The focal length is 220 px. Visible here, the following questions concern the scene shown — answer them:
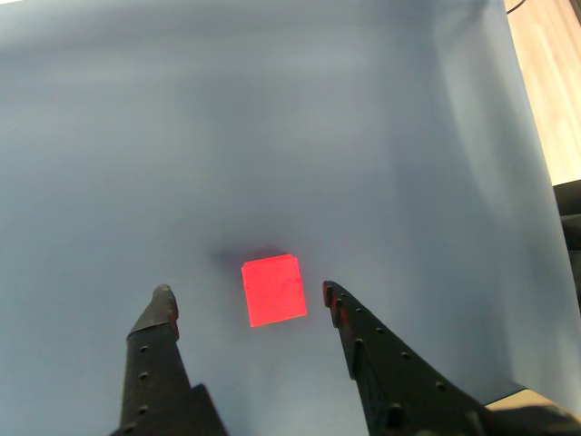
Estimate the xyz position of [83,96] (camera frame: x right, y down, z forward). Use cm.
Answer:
(-14.4, -8.7, 15.8)

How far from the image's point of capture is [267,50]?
18.0 cm

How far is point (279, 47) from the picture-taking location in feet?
0.596

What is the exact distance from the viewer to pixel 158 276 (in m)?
0.162

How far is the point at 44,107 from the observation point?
0.154 meters

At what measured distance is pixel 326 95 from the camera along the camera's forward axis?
0.626 ft

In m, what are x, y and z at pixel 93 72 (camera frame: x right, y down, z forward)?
(-0.139, -0.106, 0.160)

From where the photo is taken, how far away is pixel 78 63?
0.519ft

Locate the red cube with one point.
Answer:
(272, 290)

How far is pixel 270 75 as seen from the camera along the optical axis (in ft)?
0.599

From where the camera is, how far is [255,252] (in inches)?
6.89
